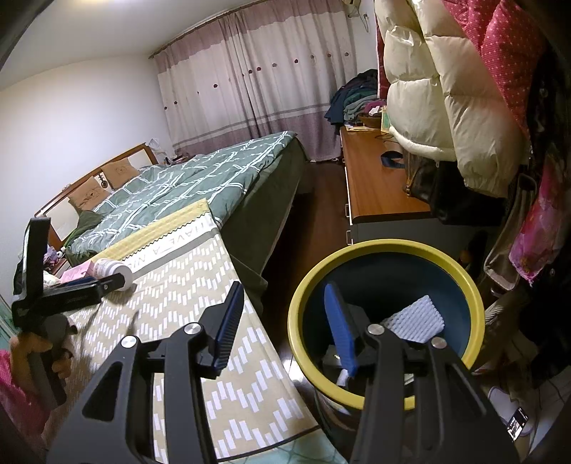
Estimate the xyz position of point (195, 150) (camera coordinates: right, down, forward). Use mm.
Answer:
(-1374, -1302, 3084)

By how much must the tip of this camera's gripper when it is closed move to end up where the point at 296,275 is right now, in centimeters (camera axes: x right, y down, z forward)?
(7.6, 21.4, 117.4)

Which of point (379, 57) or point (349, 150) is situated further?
point (349, 150)

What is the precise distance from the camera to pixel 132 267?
309 millimetres

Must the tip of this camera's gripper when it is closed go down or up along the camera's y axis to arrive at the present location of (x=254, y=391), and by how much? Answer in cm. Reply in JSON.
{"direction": "down", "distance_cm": 7.8}

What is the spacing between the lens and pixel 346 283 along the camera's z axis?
1.001 feet

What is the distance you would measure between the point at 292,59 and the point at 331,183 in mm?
1729

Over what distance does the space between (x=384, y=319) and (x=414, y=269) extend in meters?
0.10

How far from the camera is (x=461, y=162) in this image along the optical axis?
0.20 m

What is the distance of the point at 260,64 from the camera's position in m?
2.23

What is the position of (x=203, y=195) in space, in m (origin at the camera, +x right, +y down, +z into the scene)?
(-0.388, -0.187, 1.016)

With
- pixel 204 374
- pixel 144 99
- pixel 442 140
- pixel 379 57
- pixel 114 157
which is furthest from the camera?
pixel 144 99

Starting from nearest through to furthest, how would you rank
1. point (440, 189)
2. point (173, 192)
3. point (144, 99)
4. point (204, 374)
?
point (204, 374)
point (440, 189)
point (173, 192)
point (144, 99)

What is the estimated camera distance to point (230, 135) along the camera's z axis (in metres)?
2.89

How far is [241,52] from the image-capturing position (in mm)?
2151

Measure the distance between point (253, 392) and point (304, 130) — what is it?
290.5 cm

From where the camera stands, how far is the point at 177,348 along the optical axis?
0.06 m

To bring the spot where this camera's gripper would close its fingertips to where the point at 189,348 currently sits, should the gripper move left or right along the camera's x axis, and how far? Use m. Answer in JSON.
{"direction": "left", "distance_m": 0.035}

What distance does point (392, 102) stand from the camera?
1.086 feet

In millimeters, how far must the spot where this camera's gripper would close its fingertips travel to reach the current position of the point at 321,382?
106

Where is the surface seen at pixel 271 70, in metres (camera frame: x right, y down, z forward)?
(-0.152, -2.110, 2.269)

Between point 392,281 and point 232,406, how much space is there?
0.28 m

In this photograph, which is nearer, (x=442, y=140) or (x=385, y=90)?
(x=442, y=140)

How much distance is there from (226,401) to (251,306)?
0.300 ft

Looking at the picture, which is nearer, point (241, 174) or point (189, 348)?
point (189, 348)

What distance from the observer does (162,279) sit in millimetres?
267

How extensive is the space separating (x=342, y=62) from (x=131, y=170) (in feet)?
9.75
